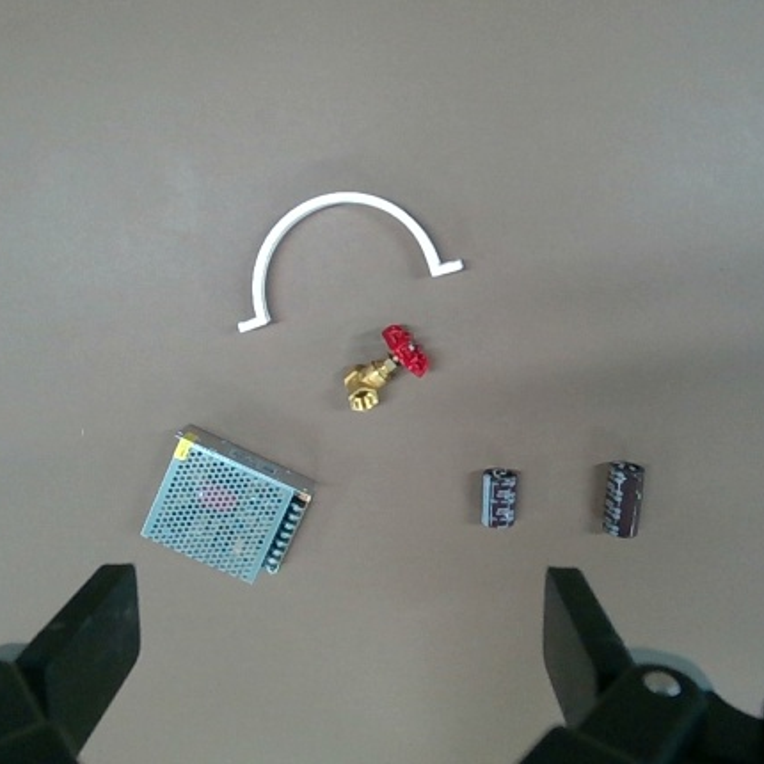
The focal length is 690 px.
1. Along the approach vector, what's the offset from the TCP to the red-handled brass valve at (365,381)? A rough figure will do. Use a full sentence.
The forward distance from the fingertips along the tool axis to the red-handled brass valve at (365,381) is 43 cm.
